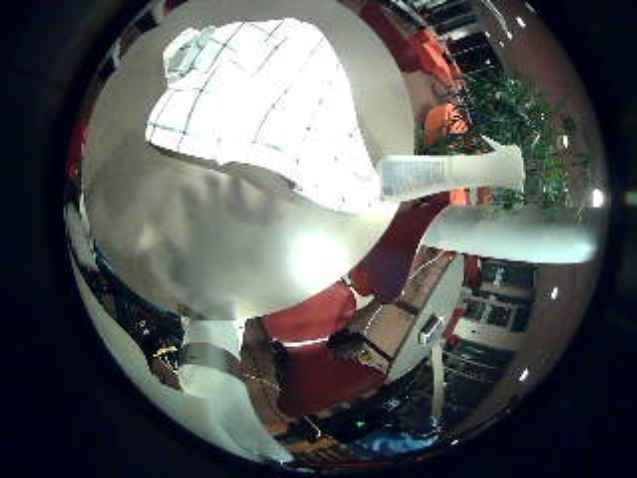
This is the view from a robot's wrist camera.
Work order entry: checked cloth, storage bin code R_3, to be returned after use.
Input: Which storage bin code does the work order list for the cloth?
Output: The work order lists storage bin code R_3 for the cloth.
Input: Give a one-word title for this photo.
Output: Tabletop
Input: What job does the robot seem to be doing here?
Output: It seems to be handling or folding a checked cloth, though a single photo doesn't make the exact task certain.
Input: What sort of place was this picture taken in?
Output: It looks like an indoor lounge or office area with red chairs and green plants.
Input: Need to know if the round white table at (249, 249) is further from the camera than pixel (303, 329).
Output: no
